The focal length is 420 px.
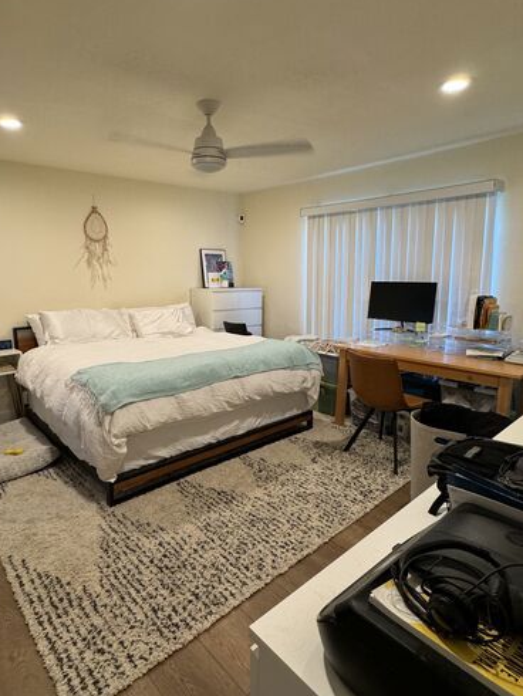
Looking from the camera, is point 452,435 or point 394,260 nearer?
point 452,435

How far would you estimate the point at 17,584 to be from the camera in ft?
5.95

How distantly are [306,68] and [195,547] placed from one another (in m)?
2.45

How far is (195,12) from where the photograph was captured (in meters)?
1.55

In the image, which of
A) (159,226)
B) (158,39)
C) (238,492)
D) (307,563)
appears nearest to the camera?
(158,39)

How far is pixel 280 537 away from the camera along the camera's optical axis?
86.8 inches

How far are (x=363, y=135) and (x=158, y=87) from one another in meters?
1.66

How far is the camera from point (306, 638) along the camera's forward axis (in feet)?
2.60

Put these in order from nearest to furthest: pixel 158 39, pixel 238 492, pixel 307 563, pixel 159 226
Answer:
1. pixel 158 39
2. pixel 307 563
3. pixel 238 492
4. pixel 159 226

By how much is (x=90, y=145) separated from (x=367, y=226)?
8.63 feet

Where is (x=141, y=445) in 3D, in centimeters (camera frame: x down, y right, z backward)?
(59, -75, -251)

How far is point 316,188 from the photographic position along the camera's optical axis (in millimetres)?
4524

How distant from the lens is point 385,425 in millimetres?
3736

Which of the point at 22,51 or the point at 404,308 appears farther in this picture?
the point at 404,308

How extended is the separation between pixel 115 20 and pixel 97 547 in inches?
93.6

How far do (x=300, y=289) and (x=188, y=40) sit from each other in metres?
3.29

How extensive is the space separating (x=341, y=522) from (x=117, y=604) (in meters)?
1.21

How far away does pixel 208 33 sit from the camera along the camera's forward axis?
1.70m

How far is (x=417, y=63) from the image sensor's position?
2056 millimetres

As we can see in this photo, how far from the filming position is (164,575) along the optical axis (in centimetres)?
190

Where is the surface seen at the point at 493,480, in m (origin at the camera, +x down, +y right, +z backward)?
(0.27, 0.47, -0.91)

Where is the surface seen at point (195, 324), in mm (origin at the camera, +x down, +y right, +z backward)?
(-277, -783, -4713)

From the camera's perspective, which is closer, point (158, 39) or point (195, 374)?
point (158, 39)
